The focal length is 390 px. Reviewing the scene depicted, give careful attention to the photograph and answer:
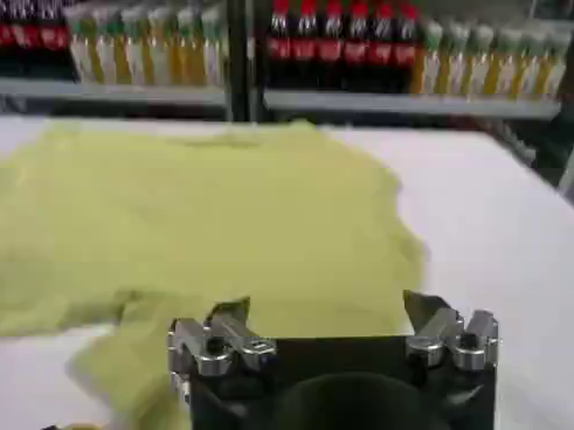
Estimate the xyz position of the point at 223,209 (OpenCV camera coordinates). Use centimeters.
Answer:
(-6.8, -0.6, 43.0)

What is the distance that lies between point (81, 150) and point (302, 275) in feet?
1.291

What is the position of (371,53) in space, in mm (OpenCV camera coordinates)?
(241, -460, 1091)

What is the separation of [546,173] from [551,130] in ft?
0.470

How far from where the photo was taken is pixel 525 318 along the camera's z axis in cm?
29.3

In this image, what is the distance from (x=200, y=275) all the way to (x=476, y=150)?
19.03 inches

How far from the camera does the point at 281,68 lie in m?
1.138

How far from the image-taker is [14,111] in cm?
131.1

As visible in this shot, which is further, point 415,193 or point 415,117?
point 415,117

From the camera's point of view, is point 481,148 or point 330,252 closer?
point 330,252

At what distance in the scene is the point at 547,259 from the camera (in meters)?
0.358

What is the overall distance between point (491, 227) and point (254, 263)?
261mm

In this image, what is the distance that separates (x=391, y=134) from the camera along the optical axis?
25.53 inches

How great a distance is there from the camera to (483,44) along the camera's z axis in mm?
1058

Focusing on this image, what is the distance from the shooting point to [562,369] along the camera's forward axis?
0.252 meters

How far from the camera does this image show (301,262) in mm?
354

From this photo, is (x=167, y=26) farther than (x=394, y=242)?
Yes

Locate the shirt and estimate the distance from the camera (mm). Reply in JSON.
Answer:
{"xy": [188, 223], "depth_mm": 406}
